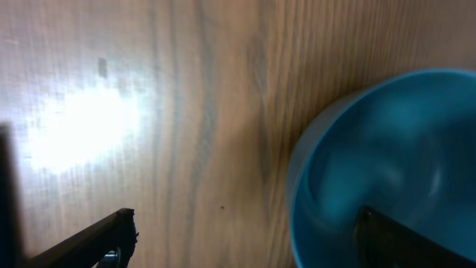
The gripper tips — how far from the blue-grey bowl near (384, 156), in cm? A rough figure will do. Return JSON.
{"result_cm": 17}
